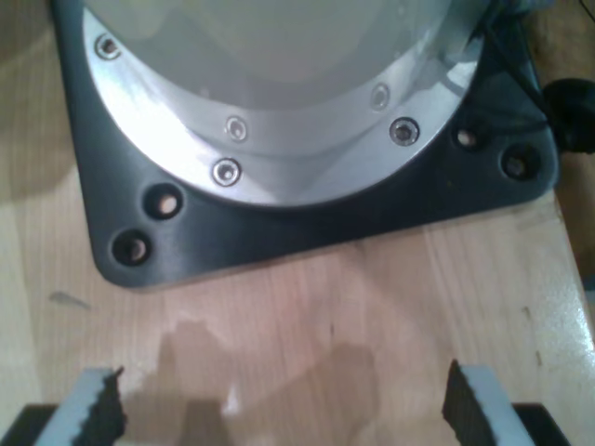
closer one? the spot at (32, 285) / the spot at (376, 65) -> spot at (376, 65)
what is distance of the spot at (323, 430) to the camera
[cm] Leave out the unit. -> 17.3
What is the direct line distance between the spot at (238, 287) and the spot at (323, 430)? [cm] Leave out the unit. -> 5.1
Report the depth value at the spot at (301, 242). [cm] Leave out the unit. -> 17.6
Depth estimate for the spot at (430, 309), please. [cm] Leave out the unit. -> 17.6
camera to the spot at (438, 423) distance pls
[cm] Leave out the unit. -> 17.2
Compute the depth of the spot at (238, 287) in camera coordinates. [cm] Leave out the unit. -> 17.9
